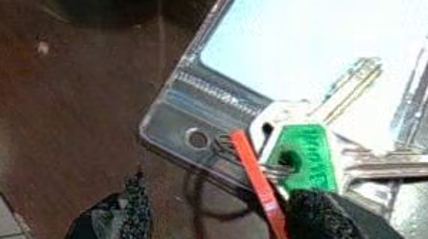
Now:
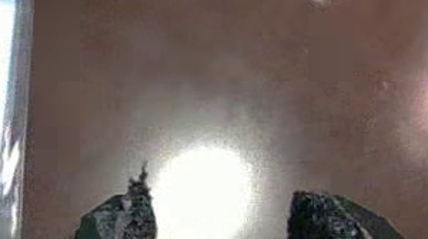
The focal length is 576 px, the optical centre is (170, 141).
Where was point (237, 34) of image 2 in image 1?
out of view
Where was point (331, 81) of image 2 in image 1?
out of view
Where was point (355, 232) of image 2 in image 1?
on the gripper
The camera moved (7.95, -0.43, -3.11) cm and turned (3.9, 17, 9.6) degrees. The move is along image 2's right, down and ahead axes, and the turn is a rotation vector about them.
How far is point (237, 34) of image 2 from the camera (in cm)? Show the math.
In image 1: out of view, so can't triangulate
Depth by eye ≈ 25.4 cm
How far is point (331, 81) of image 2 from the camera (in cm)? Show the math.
In image 1: out of view, so can't triangulate
Depth by eye ≈ 25.6 cm
